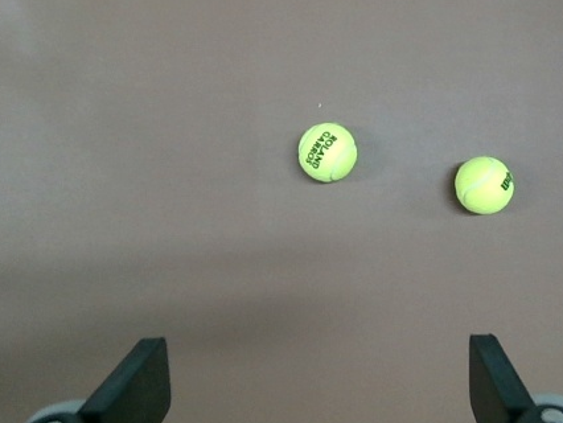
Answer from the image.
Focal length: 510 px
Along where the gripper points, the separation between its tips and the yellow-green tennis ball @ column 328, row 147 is 41.8 cm.
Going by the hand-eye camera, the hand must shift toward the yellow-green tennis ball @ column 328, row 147 up.
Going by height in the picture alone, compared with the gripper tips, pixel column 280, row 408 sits lower.
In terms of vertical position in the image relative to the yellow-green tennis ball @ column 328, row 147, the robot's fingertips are further down.
